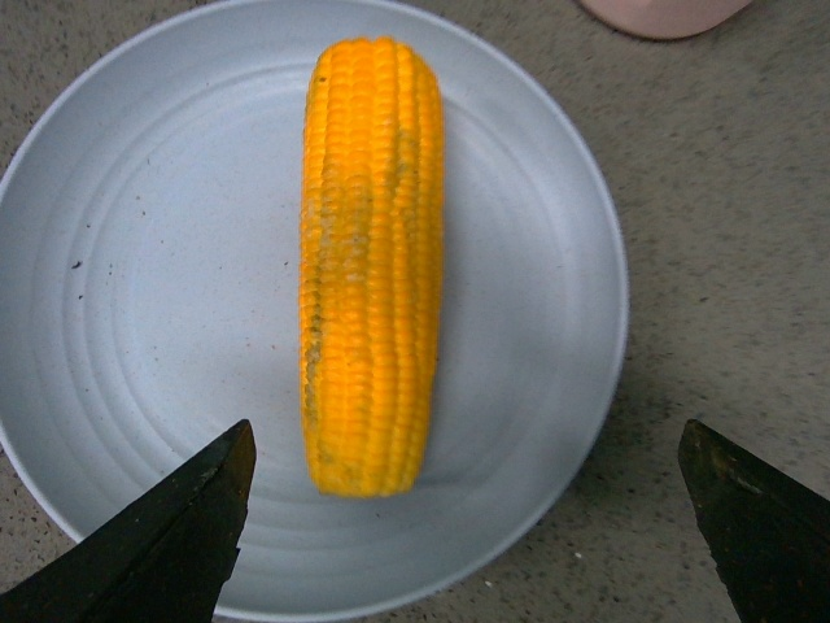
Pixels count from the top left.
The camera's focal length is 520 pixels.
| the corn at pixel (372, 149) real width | 4.4 centimetres |
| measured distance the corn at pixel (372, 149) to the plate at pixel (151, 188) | 9.9 centimetres |
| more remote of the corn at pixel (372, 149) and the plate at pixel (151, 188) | The plate |
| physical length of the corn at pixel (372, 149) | 14.2 centimetres |
